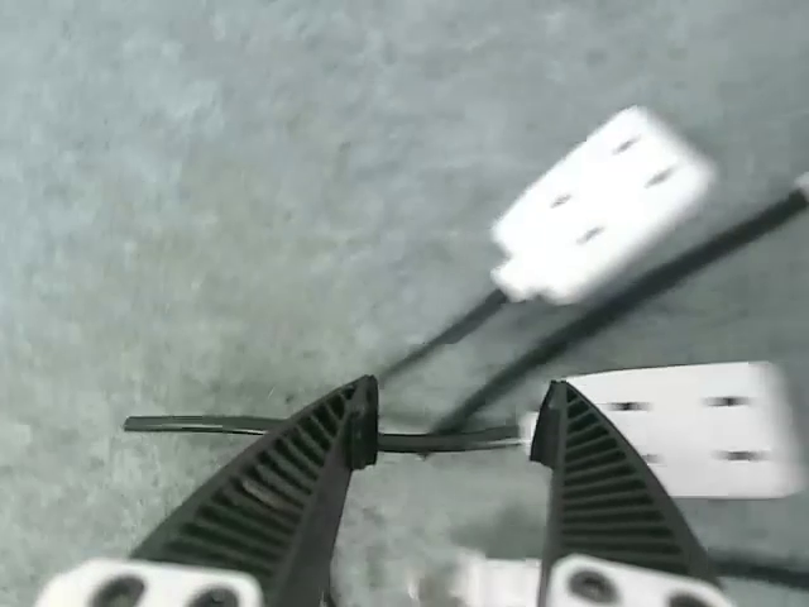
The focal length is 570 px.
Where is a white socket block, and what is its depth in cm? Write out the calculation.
Position in the image: (599, 204)
Edges: (555, 164), (634, 259)
Span in the image = √((634 − 555)² + (259 − 164)²) = 124 px
Physical span ≈ 3.3 cm
Depth = focal length × physical span / span in the image = 570 × 3.3 / 124 = 15.2 cm
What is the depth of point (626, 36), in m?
0.171
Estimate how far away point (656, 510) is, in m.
0.090
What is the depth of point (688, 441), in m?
0.132
